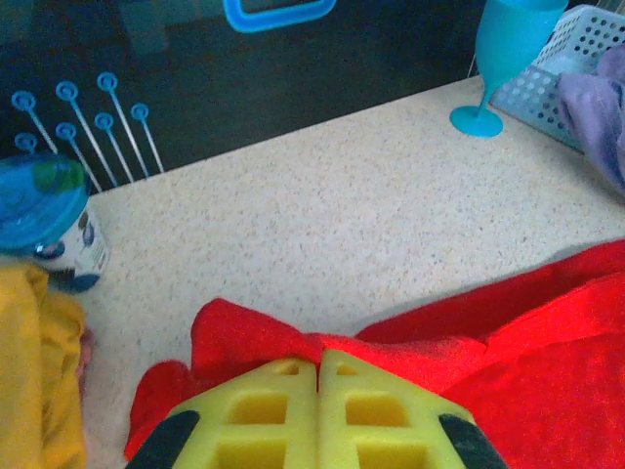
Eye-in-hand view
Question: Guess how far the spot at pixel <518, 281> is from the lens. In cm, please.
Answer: Estimated at 37.0 centimeters.

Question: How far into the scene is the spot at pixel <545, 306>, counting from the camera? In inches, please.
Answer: Somewhere near 12.6 inches.

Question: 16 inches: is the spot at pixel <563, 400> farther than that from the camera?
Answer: No.

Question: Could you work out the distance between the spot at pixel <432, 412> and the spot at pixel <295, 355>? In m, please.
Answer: Roughly 0.032 meters in a straight line.

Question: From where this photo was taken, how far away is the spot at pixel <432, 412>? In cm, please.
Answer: 6.3 centimeters.

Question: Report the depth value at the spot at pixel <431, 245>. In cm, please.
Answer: About 40.6 centimeters.

